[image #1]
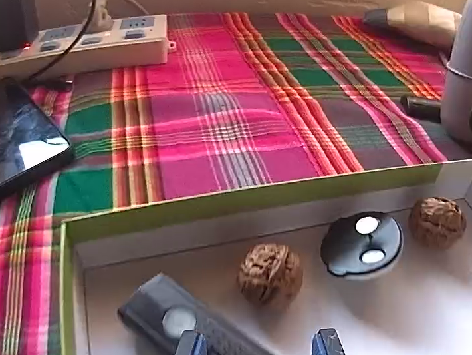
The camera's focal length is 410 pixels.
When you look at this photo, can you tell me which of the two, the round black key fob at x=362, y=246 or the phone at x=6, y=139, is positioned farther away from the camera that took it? Between the round black key fob at x=362, y=246 and the phone at x=6, y=139, the one lying at greater depth is the phone.
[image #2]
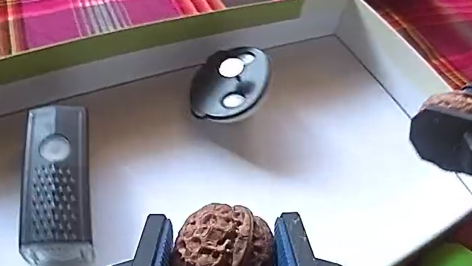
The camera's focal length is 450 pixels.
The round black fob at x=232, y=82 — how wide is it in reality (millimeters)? The round black fob at x=232, y=82 is approximately 38mm in width.
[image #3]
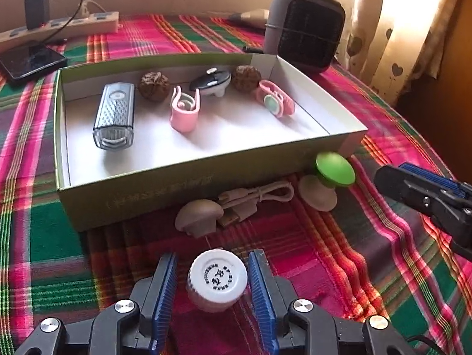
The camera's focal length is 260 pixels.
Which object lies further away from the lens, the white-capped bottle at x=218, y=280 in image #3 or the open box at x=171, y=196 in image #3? As for the white-capped bottle at x=218, y=280 in image #3 and the open box at x=171, y=196 in image #3, the farther away is the open box.
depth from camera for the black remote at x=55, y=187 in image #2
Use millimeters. From the lens, the black remote at x=55, y=187 in image #2 is about 157mm away.
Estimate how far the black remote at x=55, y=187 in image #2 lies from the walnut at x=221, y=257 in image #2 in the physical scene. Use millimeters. The vector from the walnut at x=221, y=257 in image #2 to the black remote at x=55, y=187 in image #2 has a length of 80mm.
